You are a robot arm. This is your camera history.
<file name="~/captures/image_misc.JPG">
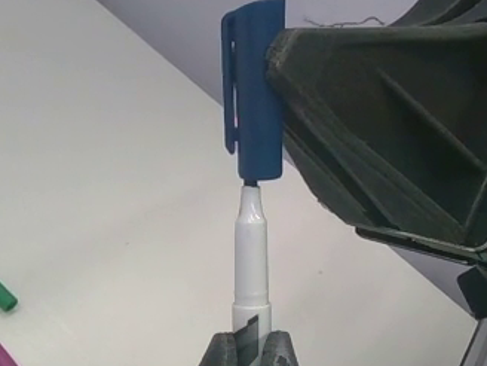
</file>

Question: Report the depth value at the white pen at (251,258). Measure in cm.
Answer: 13.9 cm

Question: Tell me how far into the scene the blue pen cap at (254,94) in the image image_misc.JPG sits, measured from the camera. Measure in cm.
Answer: 13.7 cm

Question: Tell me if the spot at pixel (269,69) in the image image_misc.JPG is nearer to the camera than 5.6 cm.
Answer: no

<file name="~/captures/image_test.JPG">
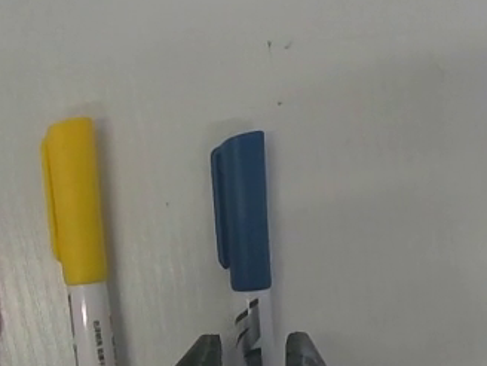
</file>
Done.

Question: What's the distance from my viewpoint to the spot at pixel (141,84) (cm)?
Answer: 16.3 cm

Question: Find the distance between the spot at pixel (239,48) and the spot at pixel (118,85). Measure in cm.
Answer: 3.5 cm

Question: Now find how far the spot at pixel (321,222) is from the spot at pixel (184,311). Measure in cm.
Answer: 4.6 cm

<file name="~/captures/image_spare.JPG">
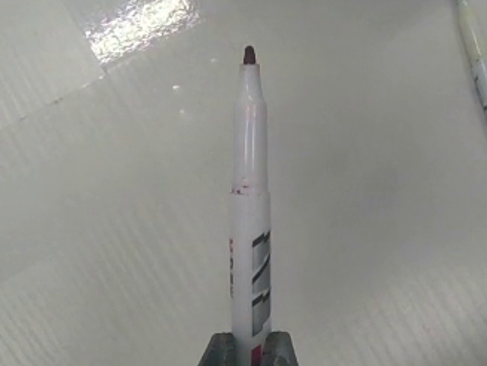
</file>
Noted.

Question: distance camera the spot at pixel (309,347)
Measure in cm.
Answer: 21.8 cm

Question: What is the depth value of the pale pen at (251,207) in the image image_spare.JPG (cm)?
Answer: 13.1 cm

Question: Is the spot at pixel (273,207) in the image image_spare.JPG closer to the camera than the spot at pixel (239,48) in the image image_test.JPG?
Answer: no

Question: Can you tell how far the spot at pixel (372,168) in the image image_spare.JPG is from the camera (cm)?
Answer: 23.3 cm

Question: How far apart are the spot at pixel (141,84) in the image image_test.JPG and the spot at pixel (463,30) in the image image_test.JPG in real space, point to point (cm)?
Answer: 9.5 cm

